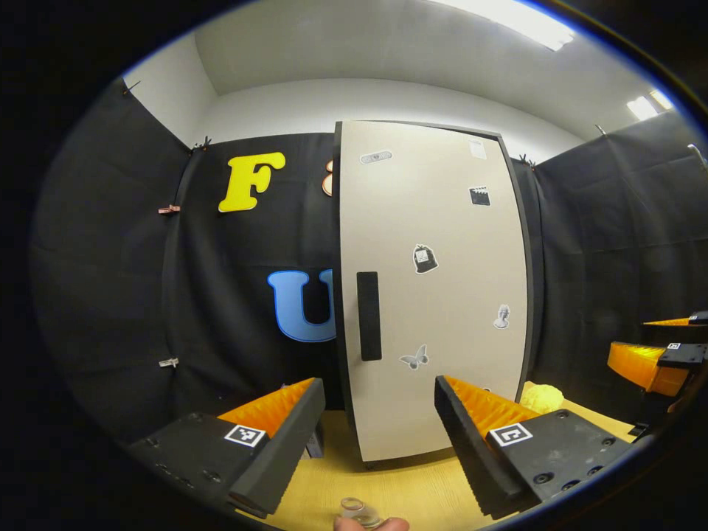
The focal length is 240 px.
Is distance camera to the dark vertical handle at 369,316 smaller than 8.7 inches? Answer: no
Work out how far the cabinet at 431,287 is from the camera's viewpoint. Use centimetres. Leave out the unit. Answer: 38
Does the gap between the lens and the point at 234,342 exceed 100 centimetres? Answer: no
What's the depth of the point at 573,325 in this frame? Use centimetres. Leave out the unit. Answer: 67
